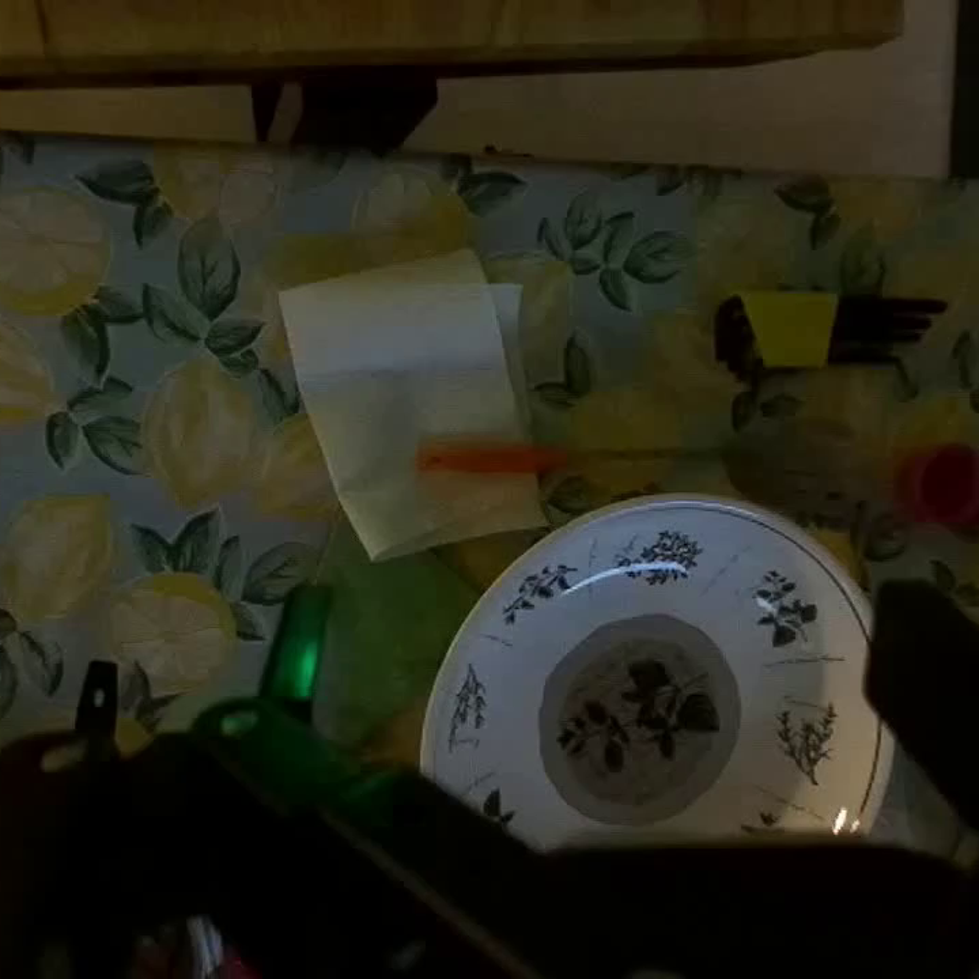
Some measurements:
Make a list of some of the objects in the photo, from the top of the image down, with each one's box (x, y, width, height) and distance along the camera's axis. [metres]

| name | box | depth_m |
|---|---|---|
| white paper sheet | [280, 250, 265, 310] | 0.626 |
| black yellow brush | [714, 292, 234, 91] | 0.672 |
| orange screwdriver | [417, 441, 304, 34] | 0.642 |
| white floral plate | [422, 496, 470, 351] | 0.691 |

